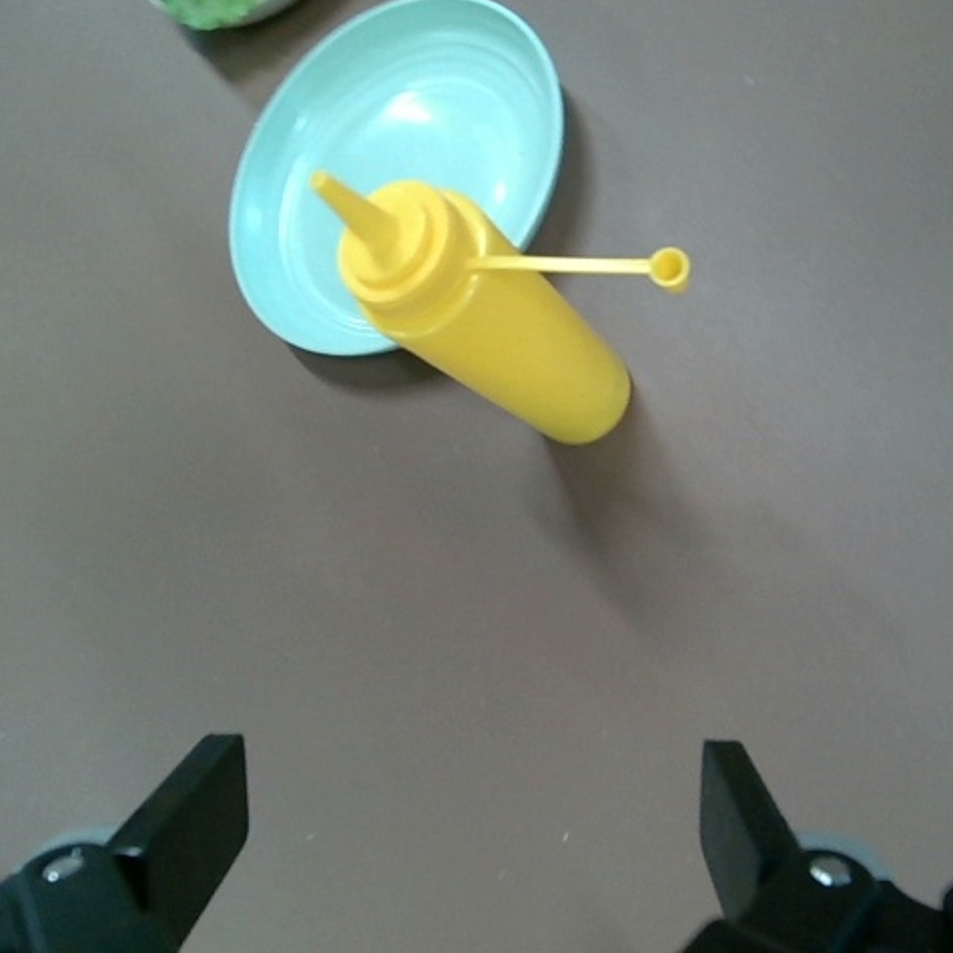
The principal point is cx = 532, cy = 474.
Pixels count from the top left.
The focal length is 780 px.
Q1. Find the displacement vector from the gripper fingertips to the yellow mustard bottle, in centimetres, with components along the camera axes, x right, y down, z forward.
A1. 0.1, -10.4, 7.6

